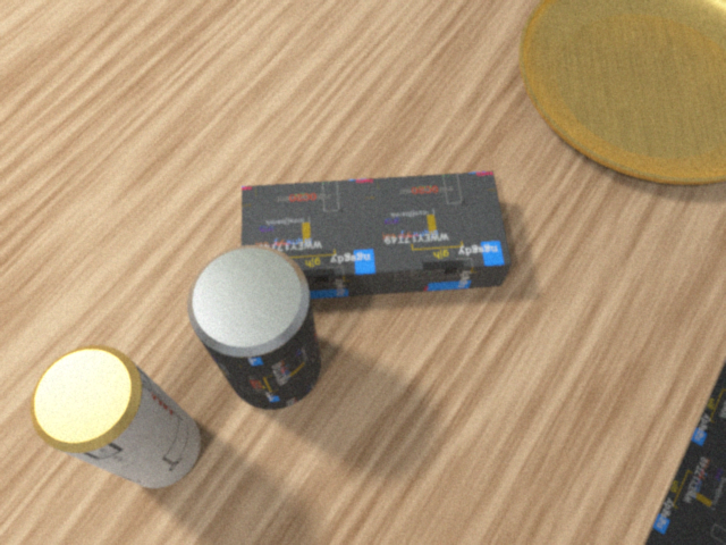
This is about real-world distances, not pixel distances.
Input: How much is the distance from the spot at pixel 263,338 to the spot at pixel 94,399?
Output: 8.5 centimeters
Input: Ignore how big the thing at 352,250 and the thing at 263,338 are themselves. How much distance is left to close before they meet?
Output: 1.6 centimeters
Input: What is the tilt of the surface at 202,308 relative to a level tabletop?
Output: 0 degrees
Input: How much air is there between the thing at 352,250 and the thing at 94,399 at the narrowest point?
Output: 9.0 centimeters
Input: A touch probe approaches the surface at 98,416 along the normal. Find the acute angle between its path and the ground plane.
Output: 90 degrees
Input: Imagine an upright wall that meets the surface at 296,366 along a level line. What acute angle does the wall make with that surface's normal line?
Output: 90 degrees
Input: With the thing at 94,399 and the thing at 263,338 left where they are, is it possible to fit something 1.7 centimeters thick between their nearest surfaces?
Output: yes
